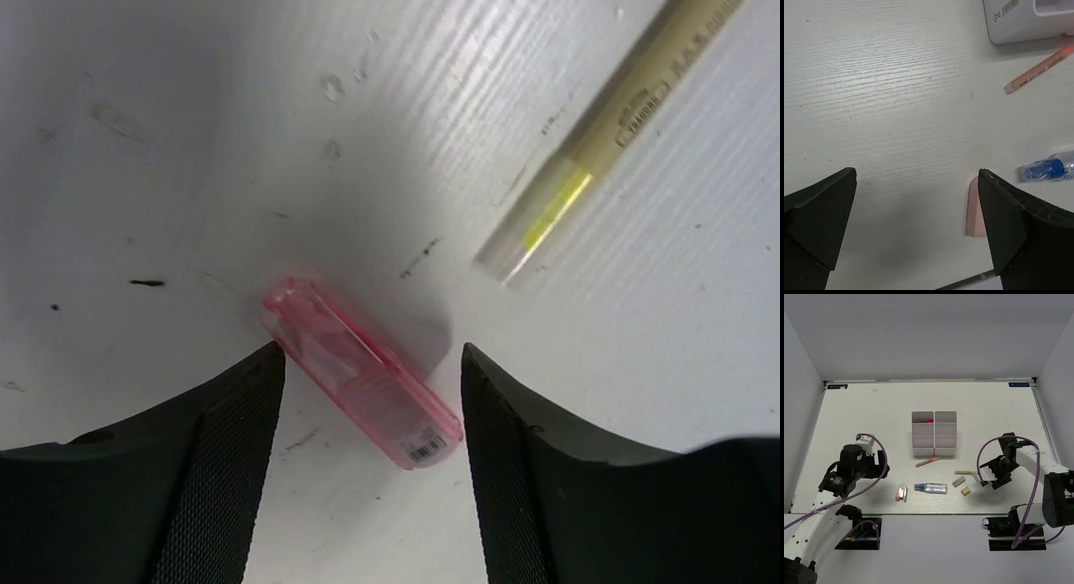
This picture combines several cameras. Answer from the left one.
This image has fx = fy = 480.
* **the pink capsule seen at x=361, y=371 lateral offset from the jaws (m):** left: 0.002
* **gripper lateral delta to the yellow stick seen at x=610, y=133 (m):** right: 0.063
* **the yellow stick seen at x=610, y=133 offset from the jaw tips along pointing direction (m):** 0.030
